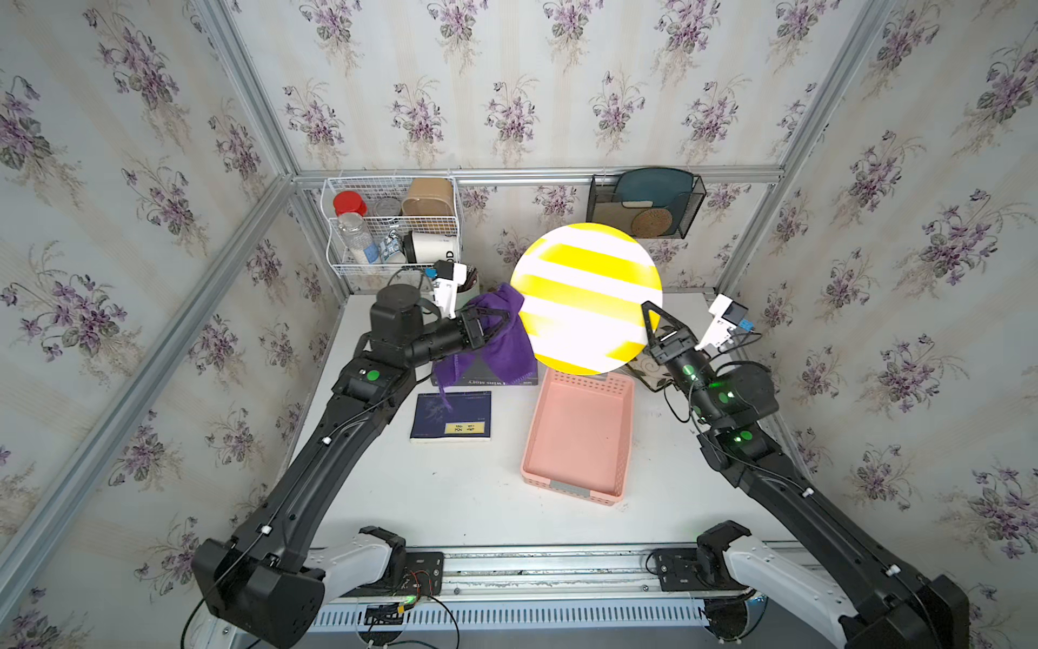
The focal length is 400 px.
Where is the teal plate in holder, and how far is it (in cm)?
(664, 187), 96.6 cm
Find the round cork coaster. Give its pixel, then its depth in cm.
(649, 222), 98.8 cm
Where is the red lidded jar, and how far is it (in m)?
(345, 202), 0.937 m
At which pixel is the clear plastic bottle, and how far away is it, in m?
(354, 240), 0.933 m
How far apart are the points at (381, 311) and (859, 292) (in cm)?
90.6
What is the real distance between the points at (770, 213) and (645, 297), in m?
0.647
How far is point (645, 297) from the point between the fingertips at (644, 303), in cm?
1.2
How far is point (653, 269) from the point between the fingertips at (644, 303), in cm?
5.6
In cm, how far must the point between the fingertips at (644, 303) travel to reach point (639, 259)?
7.3
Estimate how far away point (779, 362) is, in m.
1.034
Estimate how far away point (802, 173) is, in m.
0.945
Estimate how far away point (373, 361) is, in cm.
53.2
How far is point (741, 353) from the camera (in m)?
1.119
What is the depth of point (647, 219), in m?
0.978
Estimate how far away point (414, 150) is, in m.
0.946
